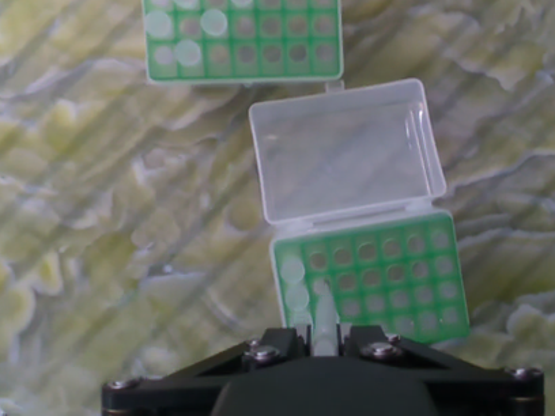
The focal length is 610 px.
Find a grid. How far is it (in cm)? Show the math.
Pixel: (241, 0)
Opposite edges: (145, 14), (339, 12)
Size in pixels = √((339 - 145)² + (14 - 12)²) = 194 px
Actual size ≈ 12.0 cm
Depth = focal length · actual size / size in pixels = 610 · 12.0 / 194 = 37.7 cm
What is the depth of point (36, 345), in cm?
52.8
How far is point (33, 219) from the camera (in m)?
0.52
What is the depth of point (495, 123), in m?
0.55
